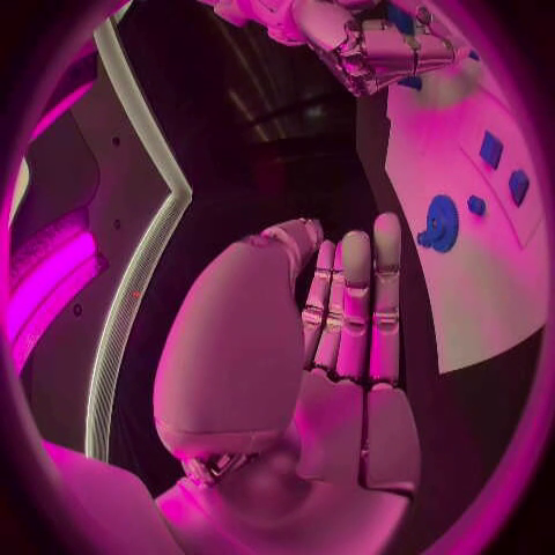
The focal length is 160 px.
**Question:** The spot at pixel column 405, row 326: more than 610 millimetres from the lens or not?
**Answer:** no

